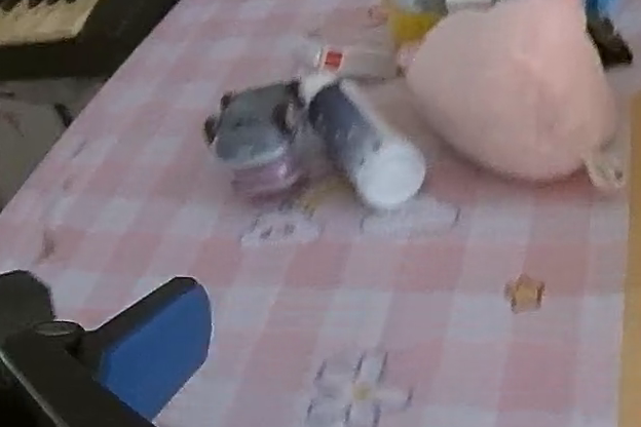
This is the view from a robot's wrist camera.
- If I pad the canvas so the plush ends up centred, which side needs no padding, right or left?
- left
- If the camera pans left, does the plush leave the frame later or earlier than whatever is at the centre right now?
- earlier
